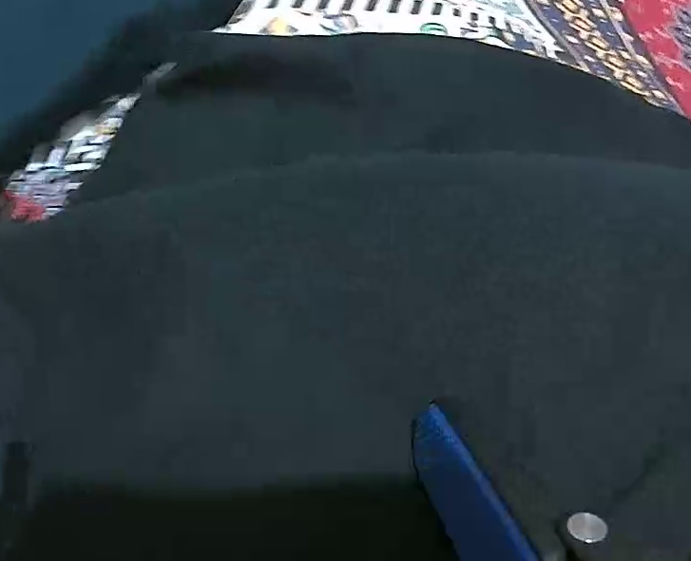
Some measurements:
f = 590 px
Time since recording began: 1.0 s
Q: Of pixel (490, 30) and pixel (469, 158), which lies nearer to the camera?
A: Pixel (469, 158)
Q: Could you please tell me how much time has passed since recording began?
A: 1.0 s
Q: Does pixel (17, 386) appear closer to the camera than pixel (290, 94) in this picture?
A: Yes
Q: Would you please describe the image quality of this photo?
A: The photo is rather dim and a little blurry, with soft detail.
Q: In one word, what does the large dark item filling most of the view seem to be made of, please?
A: Fabric
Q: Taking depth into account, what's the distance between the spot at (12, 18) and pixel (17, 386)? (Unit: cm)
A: ~22.0 cm
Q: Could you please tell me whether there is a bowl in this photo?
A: No, there is no bowl in view.
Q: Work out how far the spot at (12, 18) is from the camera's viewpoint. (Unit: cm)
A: ~24.0 cm
